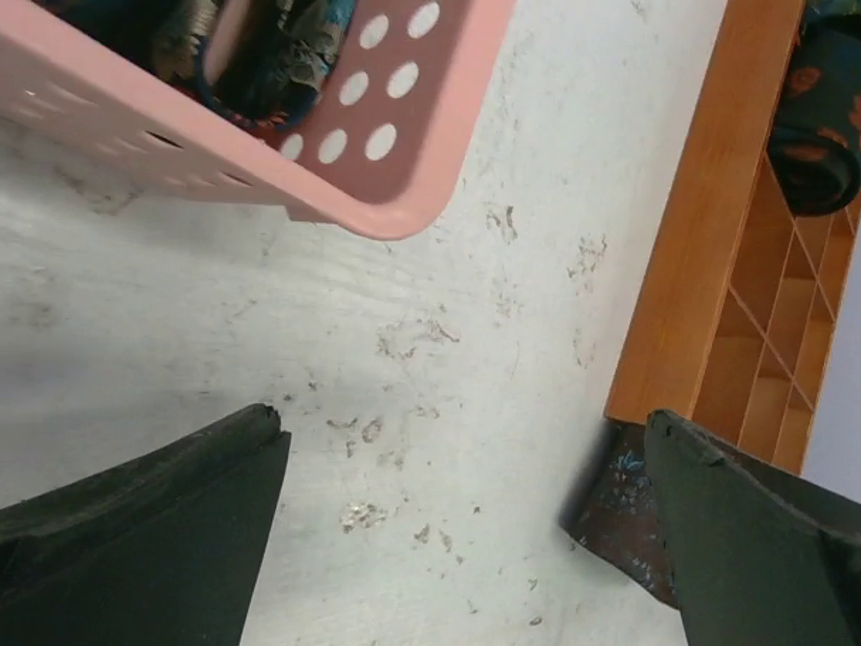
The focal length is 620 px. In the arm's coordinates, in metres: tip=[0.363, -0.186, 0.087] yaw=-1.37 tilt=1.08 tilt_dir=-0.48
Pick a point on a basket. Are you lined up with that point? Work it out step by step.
Basket: pixel (362, 173)
Spot straight below the gripper: (291, 380)
Error right in the picture: about -0.026 m, ignoring height (the point only appears right of the landing spot because of the viewpoint)
Error up in the picture: about 0.055 m
Picture right, in the arm's axes = (cos(yaw), sin(yaw)) = (cos(-1.37), sin(-1.37)) = (0.199, -0.980)
Picture up, in the arm's axes = (-sin(yaw), cos(yaw)) = (0.980, 0.199)
Move = error right * picture right + error up * picture up = -0.026 * (0.199, -0.980) + 0.055 * (0.980, 0.199) = (0.049, 0.036) m
New position = tip + move = (0.363, -0.186) + (0.049, 0.036) = (0.412, -0.150) m
Length of the move = sqrt(0.049^2 + 0.036^2) = 0.061 m
Lined up (within 0.02 m)? 0.061 >= 0.02, so no
